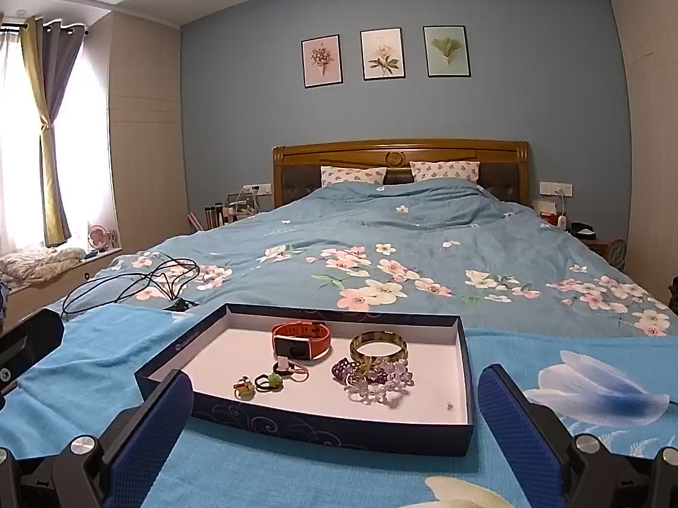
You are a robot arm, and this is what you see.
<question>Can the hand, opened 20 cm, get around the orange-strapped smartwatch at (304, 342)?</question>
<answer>Yes</answer>
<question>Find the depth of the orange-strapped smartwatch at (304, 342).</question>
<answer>36 cm</answer>
